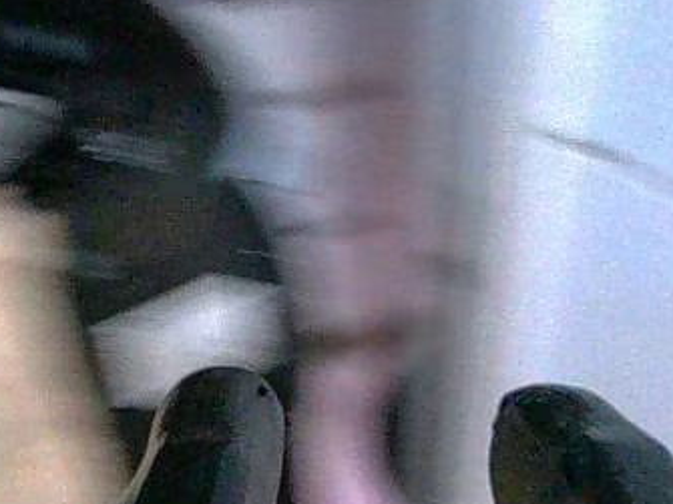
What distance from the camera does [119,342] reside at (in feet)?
1.13

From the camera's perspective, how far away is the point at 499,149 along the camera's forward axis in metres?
0.33

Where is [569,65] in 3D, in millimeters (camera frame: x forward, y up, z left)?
(295, 65, -82)

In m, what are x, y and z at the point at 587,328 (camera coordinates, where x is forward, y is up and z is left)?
(0.319, -0.030, -0.098)

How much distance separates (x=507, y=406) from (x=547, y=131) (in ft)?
0.76

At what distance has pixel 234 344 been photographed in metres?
0.38

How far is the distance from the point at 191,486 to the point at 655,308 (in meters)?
0.25

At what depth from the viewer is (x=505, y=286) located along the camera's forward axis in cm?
35.2

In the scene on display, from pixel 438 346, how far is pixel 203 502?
0.33m

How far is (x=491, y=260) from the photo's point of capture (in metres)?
0.35

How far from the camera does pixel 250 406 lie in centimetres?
8.8

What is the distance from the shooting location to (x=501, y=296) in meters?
0.35

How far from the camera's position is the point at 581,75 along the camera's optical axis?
29.0cm

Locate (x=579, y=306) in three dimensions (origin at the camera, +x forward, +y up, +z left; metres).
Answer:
(0.320, -0.022, -0.095)

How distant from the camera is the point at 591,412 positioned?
3.37 inches
